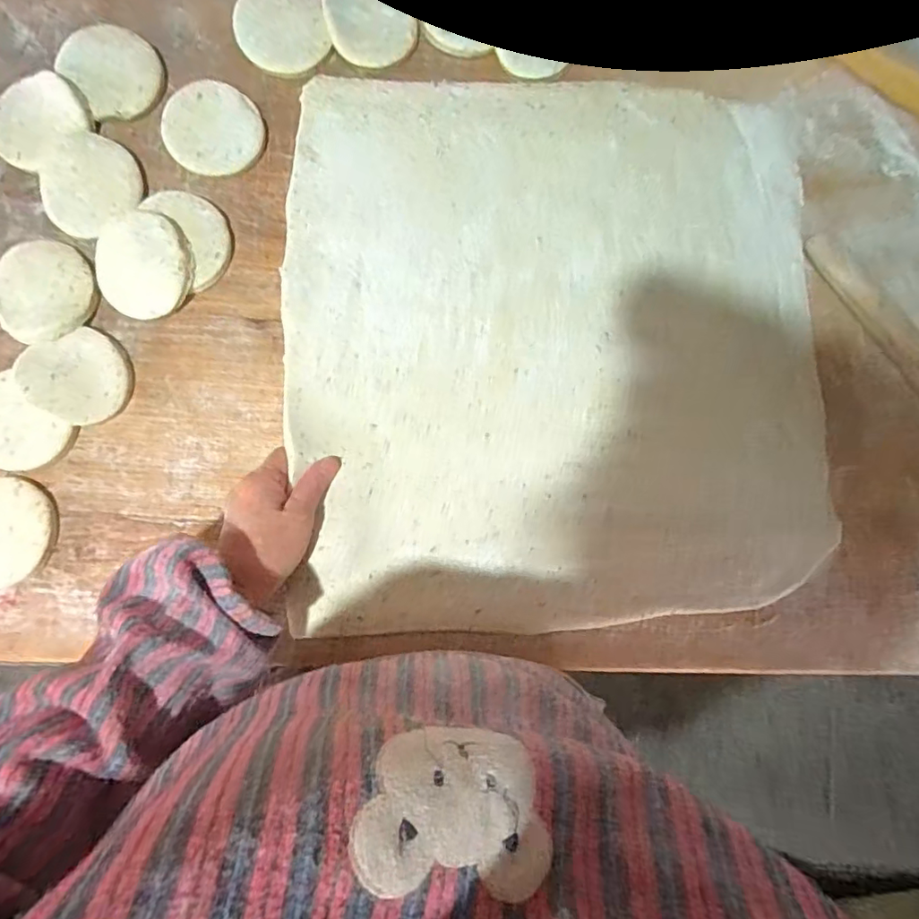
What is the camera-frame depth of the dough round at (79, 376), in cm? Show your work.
Opposite edges: (11, 372), (133, 372)
Actual size across the view ≈ 9.3 cm
Size in the image = 133 - 11 = 122 px
Focal length ≈ 540 px
Distance from the camera = focal length · actual size / size in the image = 540 · 9.3 / 122 = 41.2 cm
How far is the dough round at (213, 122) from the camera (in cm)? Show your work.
Opposite edges: (160, 128), (265, 128)
Actual size across the view ≈ 8.4 cm
Size in the image = 265 - 160 = 105 px
Distance from the camera = focal length · actual size / size in the image = 540 · 8.4 / 105 = 43.2 cm
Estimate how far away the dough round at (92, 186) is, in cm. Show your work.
Opposite edges: (46, 216), (128, 150)
Actual size across the view ≈ 8.0 cm
Size in the image = √((128 - 46)² + (216 - 150)²) = 105 px
Distance from the camera = focal length · actual size / size in the image = 540 · 8.0 / 105 = 41.1 cm
